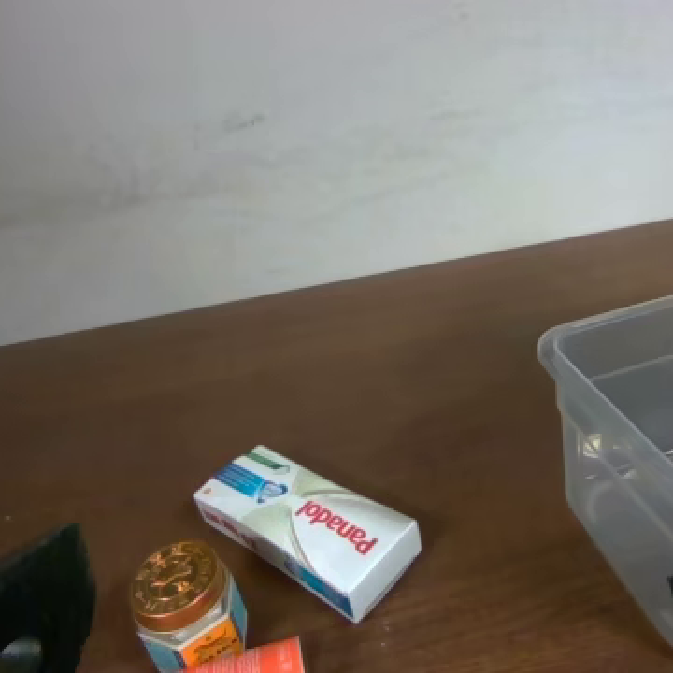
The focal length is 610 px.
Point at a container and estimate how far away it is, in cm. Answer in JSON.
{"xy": [187, 604], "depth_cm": 23.8}
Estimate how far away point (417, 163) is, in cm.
58.2
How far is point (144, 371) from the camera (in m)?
0.520
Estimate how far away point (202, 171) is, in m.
0.558
